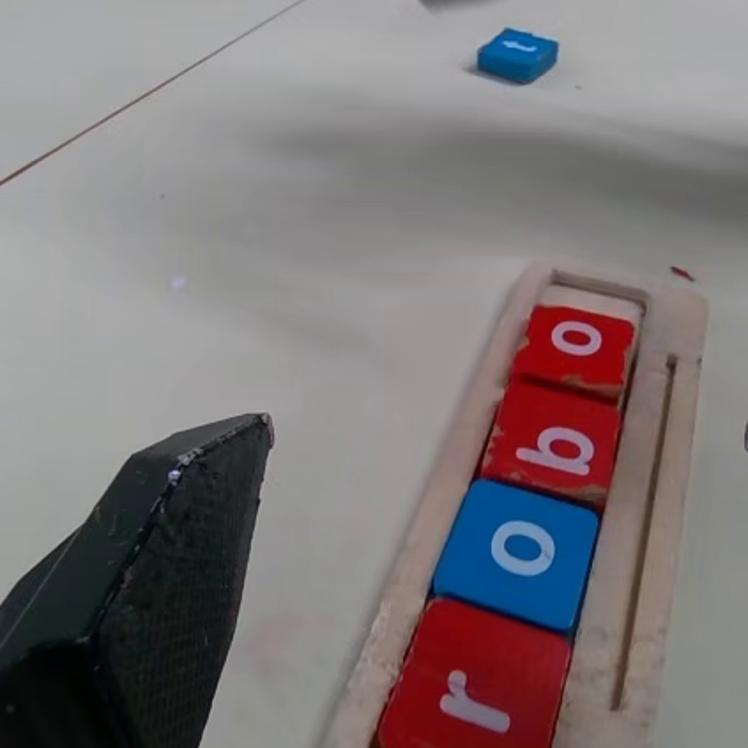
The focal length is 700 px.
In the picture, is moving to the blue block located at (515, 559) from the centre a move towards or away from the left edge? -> Away from.
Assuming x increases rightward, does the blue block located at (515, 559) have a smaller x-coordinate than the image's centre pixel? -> No.
